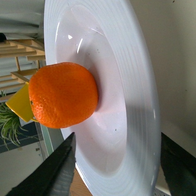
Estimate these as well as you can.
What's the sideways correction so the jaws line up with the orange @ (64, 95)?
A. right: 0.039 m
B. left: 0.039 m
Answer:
B.
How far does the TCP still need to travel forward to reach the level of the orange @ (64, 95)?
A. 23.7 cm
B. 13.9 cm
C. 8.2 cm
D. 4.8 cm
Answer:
D.
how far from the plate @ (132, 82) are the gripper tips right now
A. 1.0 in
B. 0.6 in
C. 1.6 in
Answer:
C.
